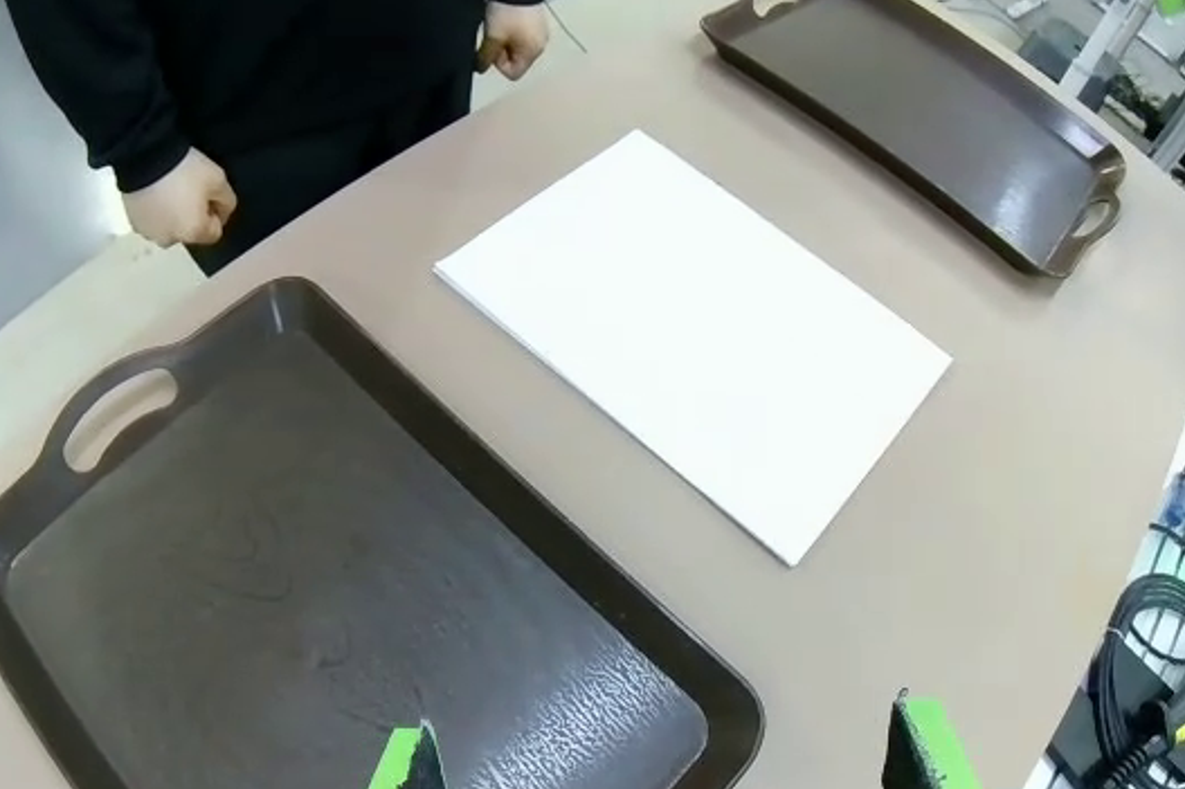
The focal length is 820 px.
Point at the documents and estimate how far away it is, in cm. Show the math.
Pixel: (695, 331)
Opposite edges: (543, 192), (872, 464)
Span in pixels = √((872 − 543)² + (464 − 192)²) = 427 px
Actual span ≈ 29.6 cm
Depth = focal length × actual span ÷ span in pixels = 820 × 29.6 ÷ 427 = 56.8 cm
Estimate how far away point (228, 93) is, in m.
0.552
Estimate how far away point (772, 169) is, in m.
0.616
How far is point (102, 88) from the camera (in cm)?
44.4
